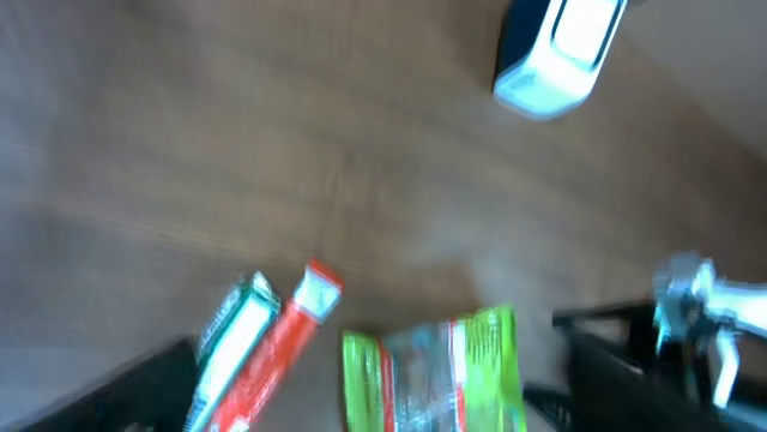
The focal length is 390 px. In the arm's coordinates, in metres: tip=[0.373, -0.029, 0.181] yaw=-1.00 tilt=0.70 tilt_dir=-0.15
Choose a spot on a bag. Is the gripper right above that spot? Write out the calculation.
Bag: pixel (438, 372)
Going straight down, the gripper lands at: (250, 281)
Offset right in the picture ≈ 0.167 m
Offset up in the picture ≈ -0.090 m
Picture right, in the arm's axes = (cos(yaw), sin(yaw)) = (cos(-1.00), sin(-1.00)) = (0.540, -0.841)
Picture up, in the arm's axes = (-sin(yaw), cos(yaw)) = (0.841, 0.540)
Move = offset right × picture right + offset up × picture up = 0.167 × (0.540, -0.841) + (-0.090) × (0.841, 0.540) = (0.014, -0.189) m
Goal = tip + move = (0.373, -0.029) + (0.014, -0.189) = (0.387, -0.218) m
Distance to move = √(0.014² + (-0.189)²) = 0.190 m
Lined up (within 0.02 m)? 0.190 ≥ 0.02, so no
